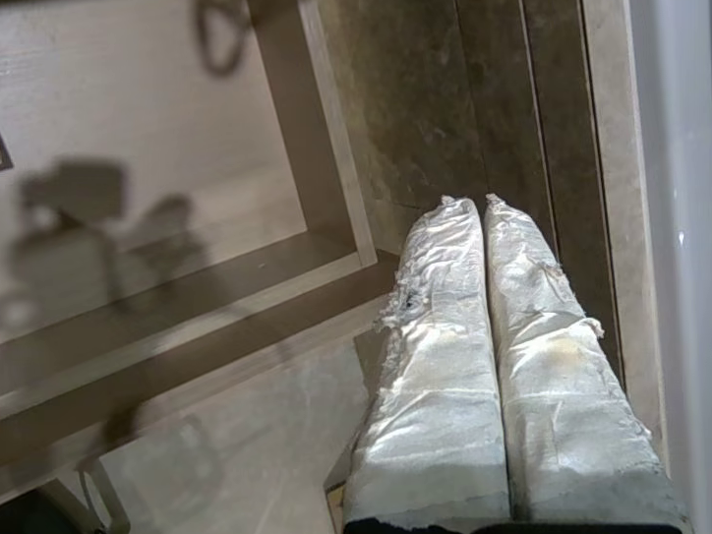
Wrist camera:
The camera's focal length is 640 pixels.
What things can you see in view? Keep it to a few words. Two white-wrapped gripper fingers, brown and beige tiled surfaces, a glossy pale edge, shadows.
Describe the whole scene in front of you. My two gripper fingers, wrapped in worn, wrinkled white material, reach in from the bottom of the view. Around them are beige and brown stone-look surfaces with darker strips, and a smooth pale surface runs along the right side. Dark, blurry shadows fall across the left side.
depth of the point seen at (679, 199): 47.4 centimeters from the camera.
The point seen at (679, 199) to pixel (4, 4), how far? Best guess: 56.1 centimeters.
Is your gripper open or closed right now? My gripper is closed or very nearly closed, with its two fingers side by side.
